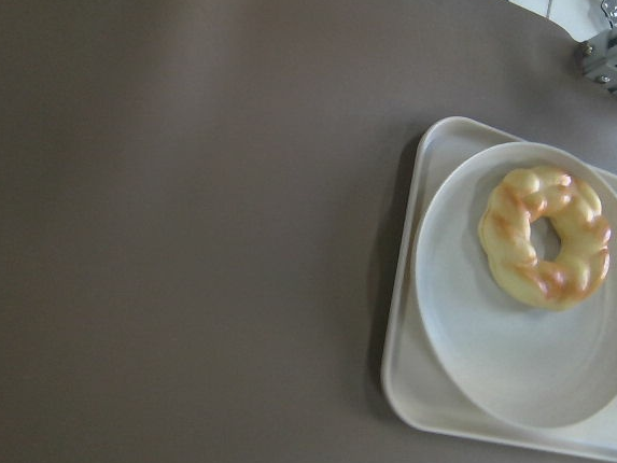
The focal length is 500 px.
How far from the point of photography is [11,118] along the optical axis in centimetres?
25.6

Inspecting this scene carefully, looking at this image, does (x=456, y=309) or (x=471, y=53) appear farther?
(x=471, y=53)

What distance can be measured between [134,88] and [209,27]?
0.065m

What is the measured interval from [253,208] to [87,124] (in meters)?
0.101

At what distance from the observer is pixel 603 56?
41.9 cm

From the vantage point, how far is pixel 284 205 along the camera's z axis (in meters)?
0.306

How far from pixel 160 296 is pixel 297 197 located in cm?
10.2

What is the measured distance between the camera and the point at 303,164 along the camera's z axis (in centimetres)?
31.7

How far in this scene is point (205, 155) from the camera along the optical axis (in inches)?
11.48

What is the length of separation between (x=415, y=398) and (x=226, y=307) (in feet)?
0.434

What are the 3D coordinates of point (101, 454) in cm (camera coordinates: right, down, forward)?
(-10.2, 11.1, 24.6)

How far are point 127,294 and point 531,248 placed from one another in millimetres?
260

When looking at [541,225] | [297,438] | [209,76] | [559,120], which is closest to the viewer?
[297,438]

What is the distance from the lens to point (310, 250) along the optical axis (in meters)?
0.307

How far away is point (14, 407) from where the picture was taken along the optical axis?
0.775 ft

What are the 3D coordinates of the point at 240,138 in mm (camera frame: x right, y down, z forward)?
(-41, -57, 303)

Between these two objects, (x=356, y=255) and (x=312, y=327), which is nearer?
(x=312, y=327)

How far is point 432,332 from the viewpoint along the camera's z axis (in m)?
0.325

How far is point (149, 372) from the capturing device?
258mm

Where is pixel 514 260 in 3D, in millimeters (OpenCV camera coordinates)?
(138, 19, 339)

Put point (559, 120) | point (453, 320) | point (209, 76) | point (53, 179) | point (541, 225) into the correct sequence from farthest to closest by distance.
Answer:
point (559, 120) → point (541, 225) → point (453, 320) → point (209, 76) → point (53, 179)

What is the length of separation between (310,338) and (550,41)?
32.6 centimetres

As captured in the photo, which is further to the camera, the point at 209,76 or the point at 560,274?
the point at 560,274
